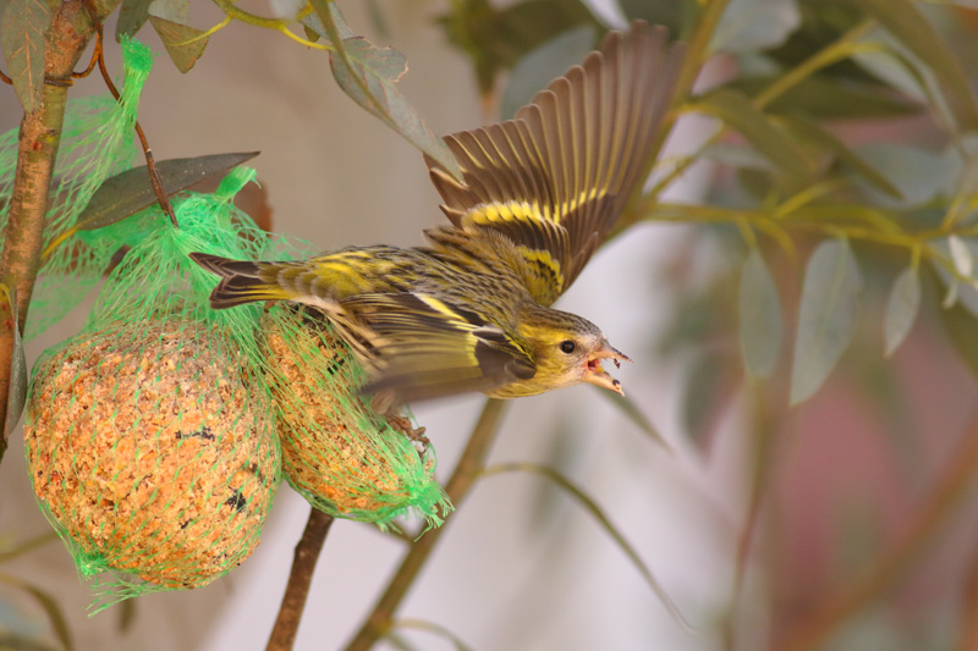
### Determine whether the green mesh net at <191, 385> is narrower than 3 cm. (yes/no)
no

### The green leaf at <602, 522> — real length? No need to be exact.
roughly 8 cm

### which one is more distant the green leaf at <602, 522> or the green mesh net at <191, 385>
the green leaf

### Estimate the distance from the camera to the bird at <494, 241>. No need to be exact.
roughly 39 cm

